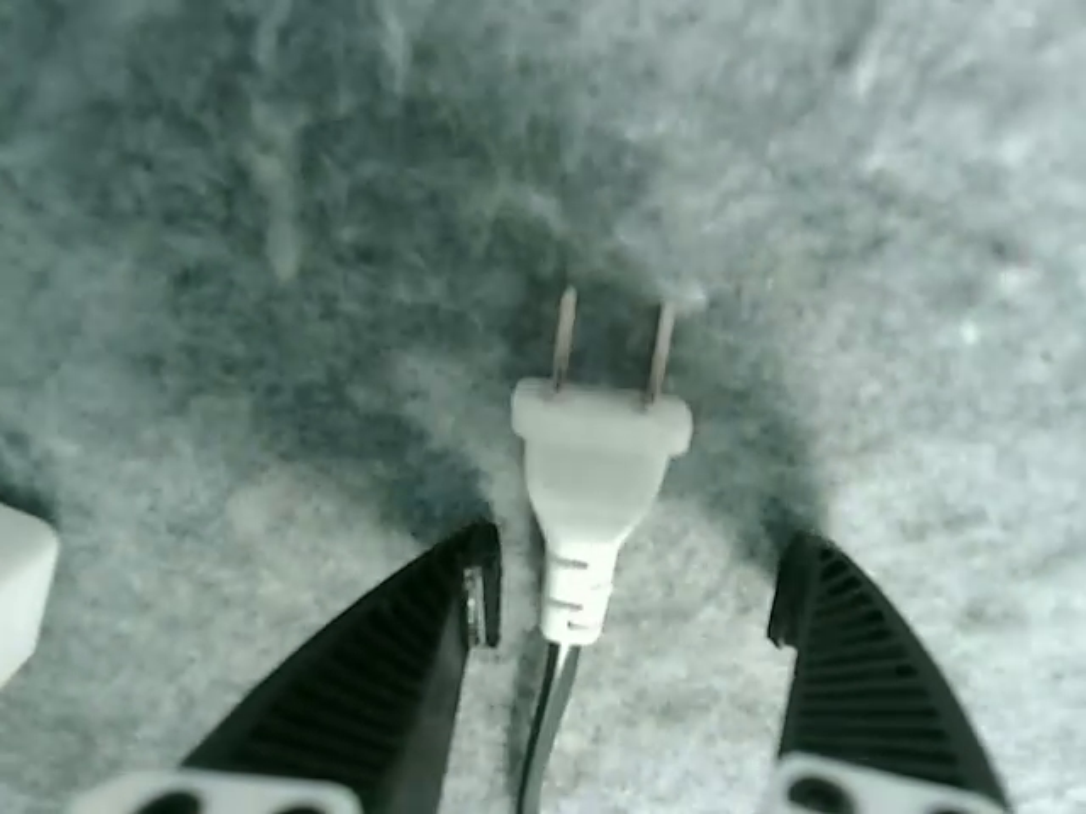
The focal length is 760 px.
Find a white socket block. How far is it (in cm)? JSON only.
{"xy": [27, 541], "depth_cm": 11.1}
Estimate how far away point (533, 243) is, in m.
0.098
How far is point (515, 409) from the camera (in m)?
0.106
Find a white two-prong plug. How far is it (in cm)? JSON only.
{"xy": [601, 445], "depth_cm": 10.5}
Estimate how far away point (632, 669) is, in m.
0.126
